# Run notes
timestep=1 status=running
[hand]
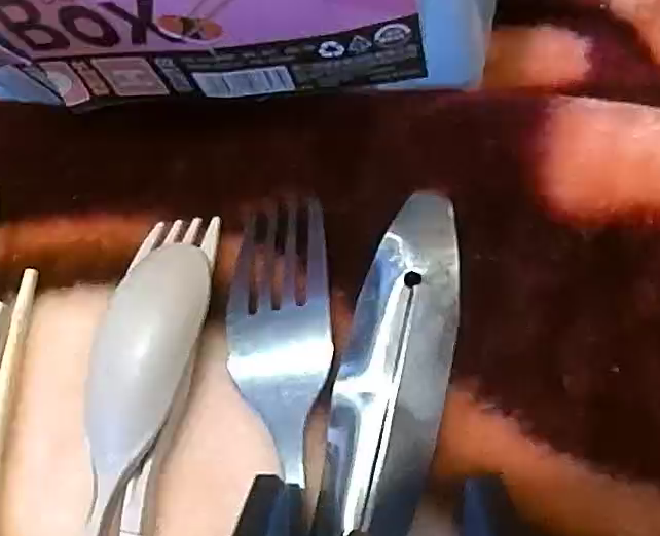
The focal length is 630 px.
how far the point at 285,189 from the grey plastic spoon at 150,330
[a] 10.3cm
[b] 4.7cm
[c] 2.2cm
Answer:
[b] 4.7cm
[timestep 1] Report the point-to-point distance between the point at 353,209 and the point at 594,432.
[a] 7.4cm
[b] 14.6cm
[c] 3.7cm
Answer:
[a] 7.4cm
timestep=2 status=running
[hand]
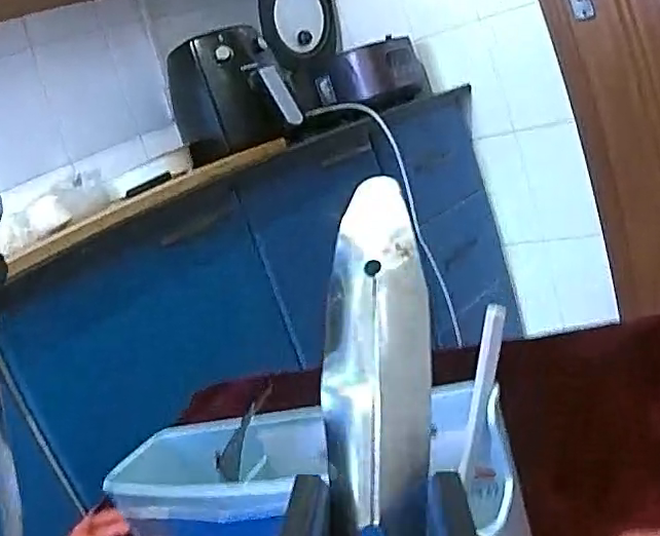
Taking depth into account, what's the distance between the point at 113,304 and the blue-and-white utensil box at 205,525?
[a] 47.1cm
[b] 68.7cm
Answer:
[b] 68.7cm
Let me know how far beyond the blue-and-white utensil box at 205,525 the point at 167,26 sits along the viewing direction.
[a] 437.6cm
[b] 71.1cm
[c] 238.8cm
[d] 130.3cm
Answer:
[d] 130.3cm
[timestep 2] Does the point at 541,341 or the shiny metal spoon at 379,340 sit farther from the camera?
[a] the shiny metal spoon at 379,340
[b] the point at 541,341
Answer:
[b] the point at 541,341
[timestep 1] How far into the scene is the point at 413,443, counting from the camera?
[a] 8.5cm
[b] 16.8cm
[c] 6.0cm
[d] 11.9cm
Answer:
[d] 11.9cm
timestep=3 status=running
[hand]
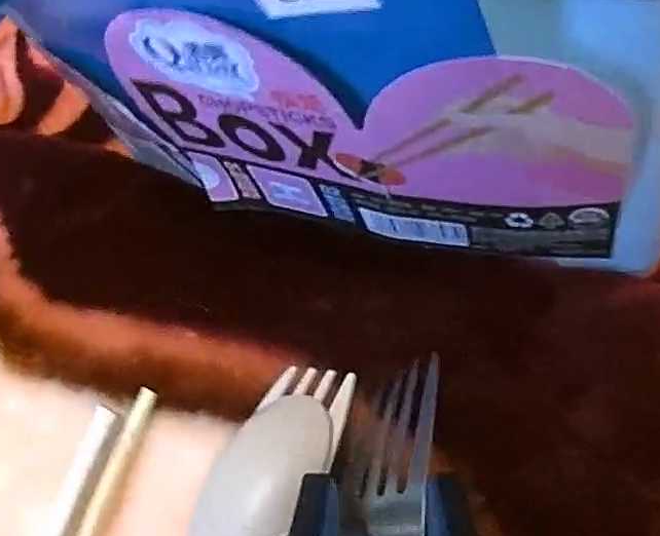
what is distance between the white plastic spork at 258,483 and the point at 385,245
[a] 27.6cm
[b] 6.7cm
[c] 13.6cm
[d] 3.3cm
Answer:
[b] 6.7cm
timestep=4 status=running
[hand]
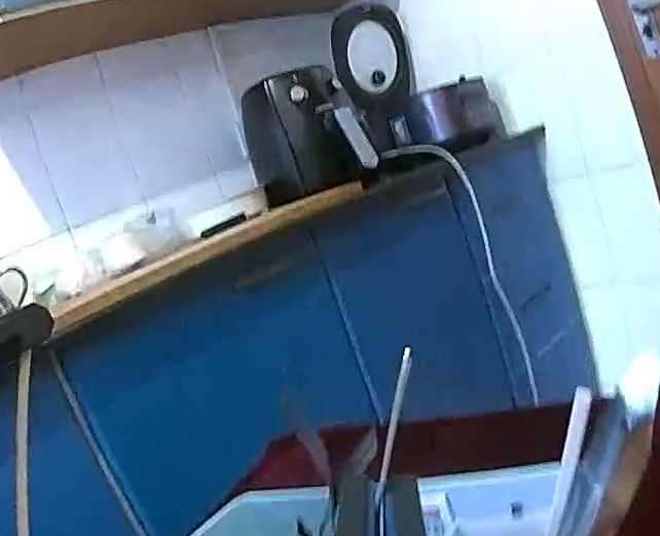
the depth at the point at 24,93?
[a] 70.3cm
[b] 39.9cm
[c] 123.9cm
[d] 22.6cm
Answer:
[c] 123.9cm
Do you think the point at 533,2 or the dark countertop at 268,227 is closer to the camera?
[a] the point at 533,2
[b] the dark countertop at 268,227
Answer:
[b] the dark countertop at 268,227
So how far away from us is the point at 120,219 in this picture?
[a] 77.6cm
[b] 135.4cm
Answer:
[b] 135.4cm
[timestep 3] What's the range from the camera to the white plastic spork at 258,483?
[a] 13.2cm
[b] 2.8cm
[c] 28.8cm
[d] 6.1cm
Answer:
[a] 13.2cm
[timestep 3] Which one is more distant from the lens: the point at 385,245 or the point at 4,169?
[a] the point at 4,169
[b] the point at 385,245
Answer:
[a] the point at 4,169
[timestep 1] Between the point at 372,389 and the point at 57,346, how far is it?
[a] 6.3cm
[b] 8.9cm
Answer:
[b] 8.9cm
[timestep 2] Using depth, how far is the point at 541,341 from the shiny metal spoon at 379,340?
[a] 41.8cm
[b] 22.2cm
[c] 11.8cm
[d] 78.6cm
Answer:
[a] 41.8cm
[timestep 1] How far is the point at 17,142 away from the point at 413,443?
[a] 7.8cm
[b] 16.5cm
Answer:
[b] 16.5cm
